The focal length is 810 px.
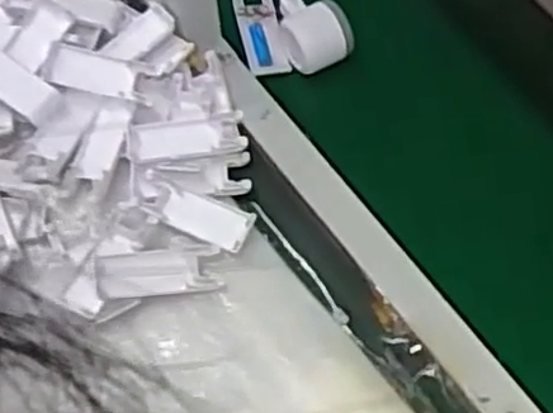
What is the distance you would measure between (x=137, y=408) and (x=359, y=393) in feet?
0.580

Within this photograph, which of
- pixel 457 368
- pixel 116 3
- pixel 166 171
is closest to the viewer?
pixel 457 368

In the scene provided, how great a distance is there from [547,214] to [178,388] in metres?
0.405

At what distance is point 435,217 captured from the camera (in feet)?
2.682

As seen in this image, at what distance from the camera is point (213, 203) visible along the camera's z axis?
725mm

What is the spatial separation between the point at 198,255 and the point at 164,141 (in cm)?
11.3

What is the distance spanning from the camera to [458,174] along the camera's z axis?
815 millimetres

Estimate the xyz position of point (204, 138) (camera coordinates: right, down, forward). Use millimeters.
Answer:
(-63, -60, 742)

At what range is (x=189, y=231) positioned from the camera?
712mm

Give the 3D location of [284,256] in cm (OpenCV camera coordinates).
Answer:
(0.7, 4.4, 70.5)

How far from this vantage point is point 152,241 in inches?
27.90

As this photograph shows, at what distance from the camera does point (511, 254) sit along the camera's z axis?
805 millimetres

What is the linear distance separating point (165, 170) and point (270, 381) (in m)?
0.211

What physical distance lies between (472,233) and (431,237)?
41 millimetres

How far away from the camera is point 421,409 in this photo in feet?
2.097

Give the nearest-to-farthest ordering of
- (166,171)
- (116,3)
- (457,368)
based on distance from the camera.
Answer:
1. (457,368)
2. (166,171)
3. (116,3)

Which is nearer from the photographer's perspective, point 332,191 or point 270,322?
point 270,322

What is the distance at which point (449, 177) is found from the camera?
2.679ft

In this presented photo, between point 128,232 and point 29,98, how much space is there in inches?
6.43

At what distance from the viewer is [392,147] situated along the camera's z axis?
2.686 feet

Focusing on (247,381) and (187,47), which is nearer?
(247,381)

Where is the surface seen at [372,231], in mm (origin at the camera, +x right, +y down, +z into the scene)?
(86, 22, 729)

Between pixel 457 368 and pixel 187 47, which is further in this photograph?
pixel 187 47
